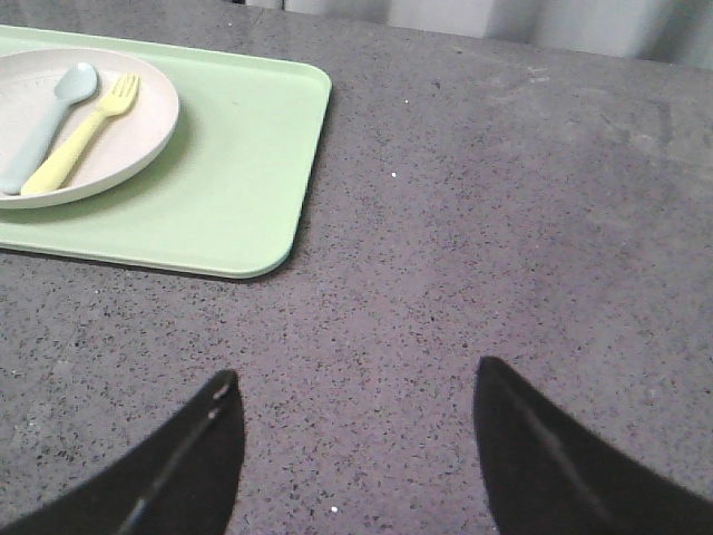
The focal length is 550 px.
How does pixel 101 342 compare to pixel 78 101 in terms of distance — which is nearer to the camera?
pixel 101 342

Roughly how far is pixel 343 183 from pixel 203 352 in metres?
0.179

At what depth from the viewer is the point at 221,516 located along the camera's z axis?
95 millimetres

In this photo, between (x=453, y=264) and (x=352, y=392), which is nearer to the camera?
(x=352, y=392)

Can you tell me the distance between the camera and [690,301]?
0.382 m

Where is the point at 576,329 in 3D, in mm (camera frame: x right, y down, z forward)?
(145, 48, 358)

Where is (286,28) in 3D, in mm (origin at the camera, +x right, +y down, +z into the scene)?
(-72, -246, 599)

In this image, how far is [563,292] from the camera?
1.241 ft

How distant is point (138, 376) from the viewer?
313 millimetres

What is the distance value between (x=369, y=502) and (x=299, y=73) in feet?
1.299

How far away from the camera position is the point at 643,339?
14.07 inches

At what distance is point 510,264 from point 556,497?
1.086 feet

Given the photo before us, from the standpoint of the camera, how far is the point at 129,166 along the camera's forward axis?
391 mm

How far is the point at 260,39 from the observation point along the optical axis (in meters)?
0.578

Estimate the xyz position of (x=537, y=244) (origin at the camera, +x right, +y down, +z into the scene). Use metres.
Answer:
(0.136, -0.007, 0.407)

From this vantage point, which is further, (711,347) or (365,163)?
(365,163)

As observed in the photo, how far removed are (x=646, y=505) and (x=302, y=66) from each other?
516 mm

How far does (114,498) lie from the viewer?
0.229 ft

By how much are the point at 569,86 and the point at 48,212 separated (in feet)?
1.609

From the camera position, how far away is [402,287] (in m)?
0.370

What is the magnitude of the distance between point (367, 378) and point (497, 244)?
0.494ft

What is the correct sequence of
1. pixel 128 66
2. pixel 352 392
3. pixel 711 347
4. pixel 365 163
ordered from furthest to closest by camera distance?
pixel 128 66 > pixel 365 163 > pixel 711 347 > pixel 352 392

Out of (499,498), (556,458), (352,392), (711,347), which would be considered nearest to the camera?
(556,458)
